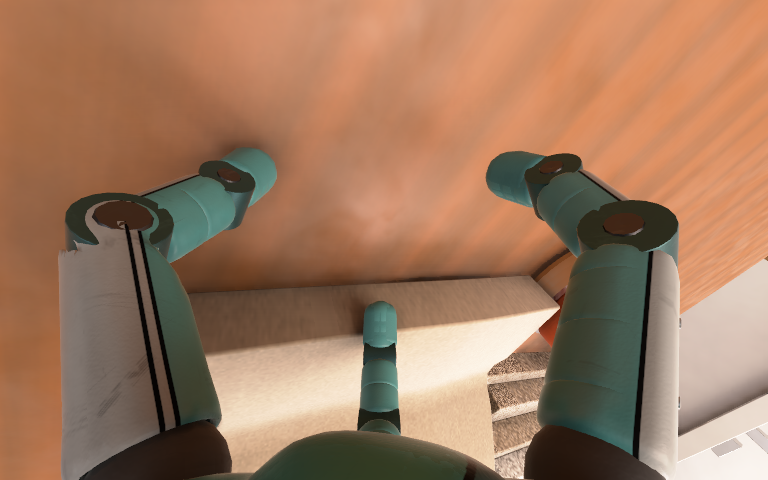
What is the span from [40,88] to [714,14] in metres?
0.302

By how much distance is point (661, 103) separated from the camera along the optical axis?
0.635 ft

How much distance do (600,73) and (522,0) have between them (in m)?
0.071

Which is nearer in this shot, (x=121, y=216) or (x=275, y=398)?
(x=121, y=216)

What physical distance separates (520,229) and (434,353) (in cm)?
11.4

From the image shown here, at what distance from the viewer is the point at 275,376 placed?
0.171m

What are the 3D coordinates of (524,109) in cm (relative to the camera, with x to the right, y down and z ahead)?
(7.5, -6.9, 15.9)

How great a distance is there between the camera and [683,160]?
248 millimetres

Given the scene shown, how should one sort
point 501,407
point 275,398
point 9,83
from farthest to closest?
point 501,407
point 275,398
point 9,83

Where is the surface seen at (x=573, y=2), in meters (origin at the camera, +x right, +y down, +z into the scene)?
(0.083, -0.104, 0.131)

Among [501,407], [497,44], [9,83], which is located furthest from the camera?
[501,407]

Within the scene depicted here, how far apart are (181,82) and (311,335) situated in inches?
4.94

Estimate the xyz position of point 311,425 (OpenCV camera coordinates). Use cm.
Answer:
(-5.7, 14.5, 23.4)

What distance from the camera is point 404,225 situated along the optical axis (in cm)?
18.5

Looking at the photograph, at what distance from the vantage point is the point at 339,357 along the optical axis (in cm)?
18.1

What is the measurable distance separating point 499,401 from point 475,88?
0.359 meters

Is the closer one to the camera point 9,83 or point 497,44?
point 9,83

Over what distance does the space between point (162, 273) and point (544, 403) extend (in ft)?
0.257

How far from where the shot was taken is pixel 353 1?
10.4cm

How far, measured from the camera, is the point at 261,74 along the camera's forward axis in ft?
0.357

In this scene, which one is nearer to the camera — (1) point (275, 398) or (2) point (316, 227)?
(2) point (316, 227)

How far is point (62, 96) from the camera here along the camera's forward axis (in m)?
0.094

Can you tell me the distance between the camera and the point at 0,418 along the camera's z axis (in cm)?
17.3
